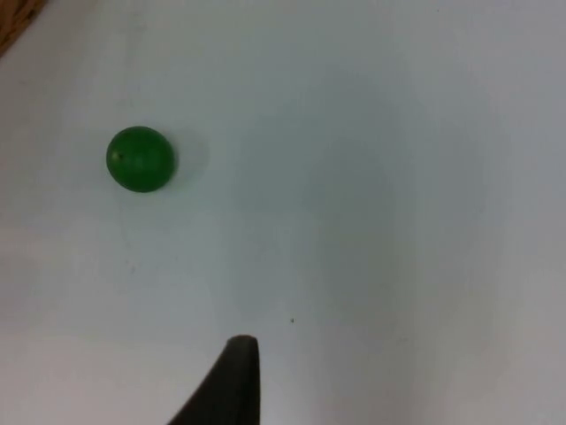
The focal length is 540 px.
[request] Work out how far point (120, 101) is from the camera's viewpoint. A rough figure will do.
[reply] about 40cm
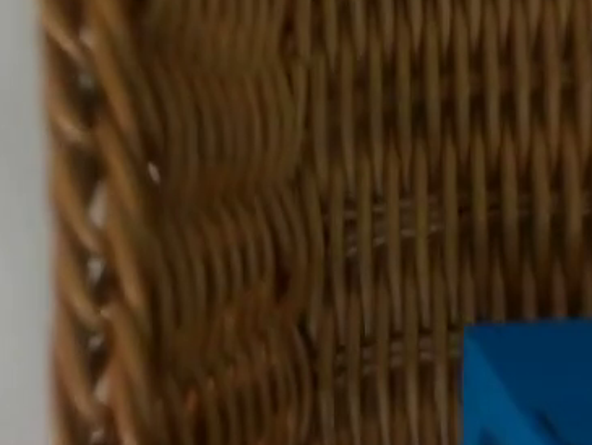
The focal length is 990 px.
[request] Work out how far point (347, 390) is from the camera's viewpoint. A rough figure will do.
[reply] about 19cm
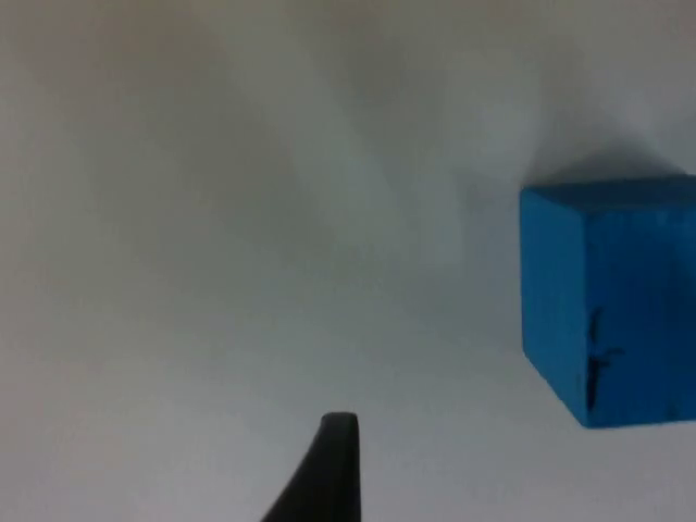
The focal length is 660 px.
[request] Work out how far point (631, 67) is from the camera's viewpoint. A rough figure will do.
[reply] about 18cm
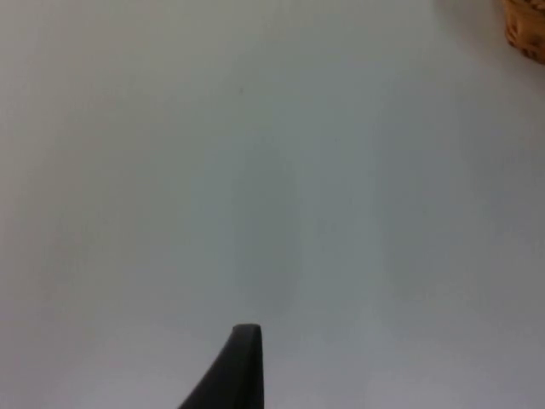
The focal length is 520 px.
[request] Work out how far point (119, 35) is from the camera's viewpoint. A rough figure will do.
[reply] about 37cm
